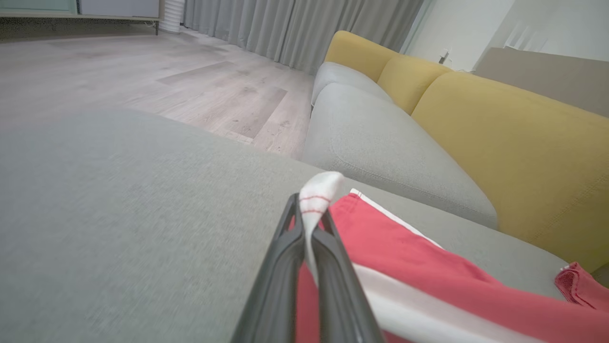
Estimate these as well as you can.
From the lens, the point at (388, 249) is about 272mm away.
The real-world distance between the point at (332, 256) and the point at (388, 249) is approximately 228mm.
Along the camera's viewing axis, the point at (98, 20) is 1964mm out.
The point at (341, 280) appears at a camera distance of 63mm.
Between the point at (98, 30) and the point at (141, 225), the one that comes first in depth is the point at (141, 225).
Of the point at (332, 256) and the point at (448, 109), nearest the camera position is the point at (332, 256).
